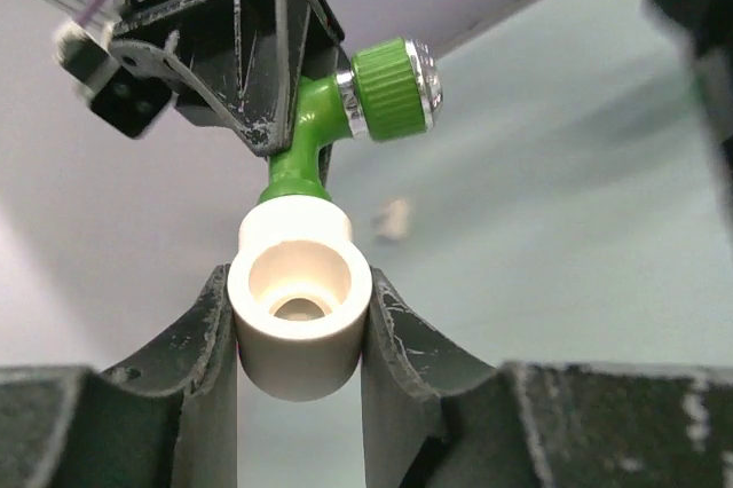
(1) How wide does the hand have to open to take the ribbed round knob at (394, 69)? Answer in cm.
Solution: 3.1 cm
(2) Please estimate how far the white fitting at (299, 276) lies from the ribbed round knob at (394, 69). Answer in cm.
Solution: 9.4 cm
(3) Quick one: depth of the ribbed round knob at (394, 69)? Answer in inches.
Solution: 7.2 in
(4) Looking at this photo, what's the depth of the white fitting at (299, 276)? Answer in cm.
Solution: 12.9 cm
